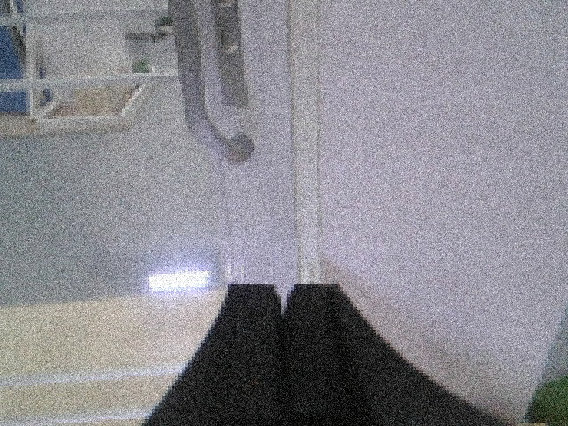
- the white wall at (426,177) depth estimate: 578 mm
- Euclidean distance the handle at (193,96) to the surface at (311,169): 167 mm
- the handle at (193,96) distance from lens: 500 mm
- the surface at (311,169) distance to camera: 555 mm
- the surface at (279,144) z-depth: 511 mm
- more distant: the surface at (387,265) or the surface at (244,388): the surface at (387,265)
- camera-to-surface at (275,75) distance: 470 mm
